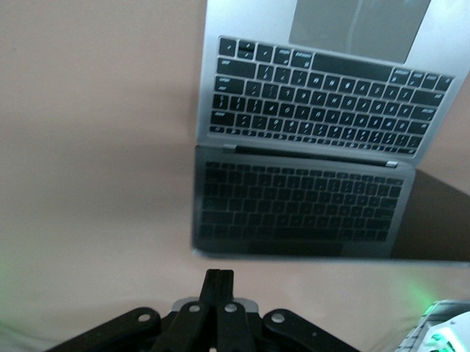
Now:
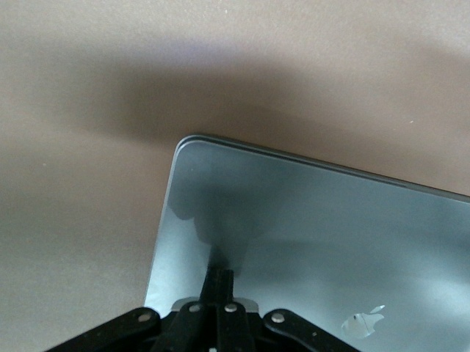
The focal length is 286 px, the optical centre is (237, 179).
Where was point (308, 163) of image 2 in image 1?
out of view
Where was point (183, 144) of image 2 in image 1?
out of view
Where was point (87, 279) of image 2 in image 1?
[168, 37]
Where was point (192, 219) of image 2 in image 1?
out of view
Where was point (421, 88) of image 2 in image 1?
out of view
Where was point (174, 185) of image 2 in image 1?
out of view
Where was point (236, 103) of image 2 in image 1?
out of view
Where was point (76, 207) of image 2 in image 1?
out of view
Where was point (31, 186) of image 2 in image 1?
out of view
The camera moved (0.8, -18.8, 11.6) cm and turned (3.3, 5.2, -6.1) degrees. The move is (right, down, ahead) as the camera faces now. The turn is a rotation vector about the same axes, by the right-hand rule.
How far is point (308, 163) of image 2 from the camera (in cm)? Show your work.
In image 1: out of view, so can't triangulate
Depth: about 14.3 cm
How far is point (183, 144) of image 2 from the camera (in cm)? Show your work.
In image 1: out of view, so can't triangulate
Depth: about 12.9 cm
